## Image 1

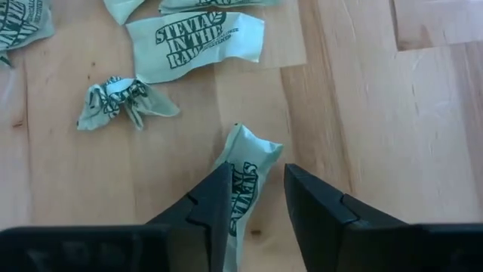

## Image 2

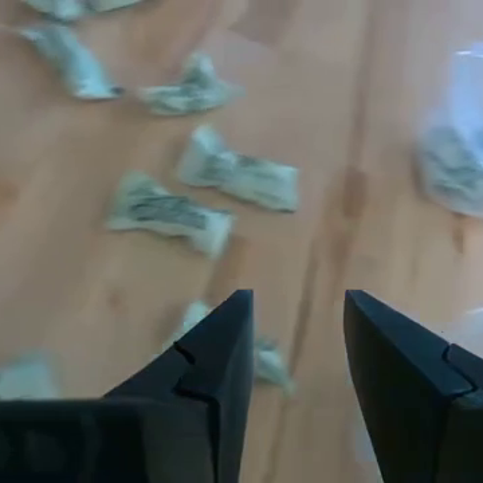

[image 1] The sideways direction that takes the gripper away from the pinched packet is right.
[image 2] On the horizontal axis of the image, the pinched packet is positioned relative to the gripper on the left.
